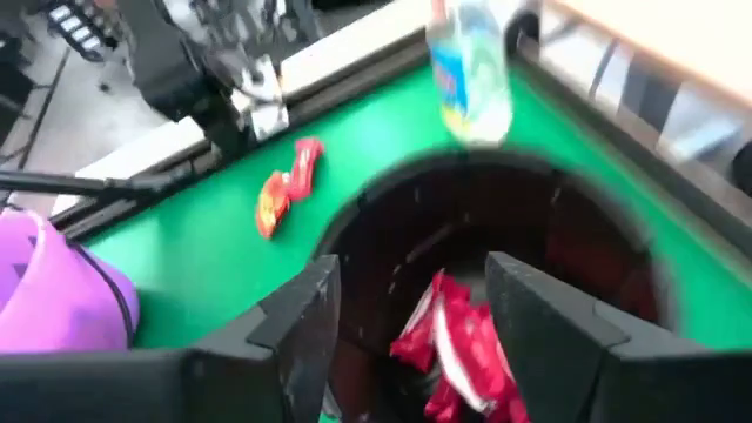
left or right of the jaws: the purple bucket at (68, 300)
Left.
How far does the hand need to go straight ahead to be even with the black bucket at (463, 205)?
6.2 in.
Where does the black bucket at (463, 205) sit, left or right, with respect to the gripper?
Right.
Looking at the wrist camera feed, what's the up/down separation between the purple bucket at (68, 300) and the gripper's pointing line?
Down 5.2 in.
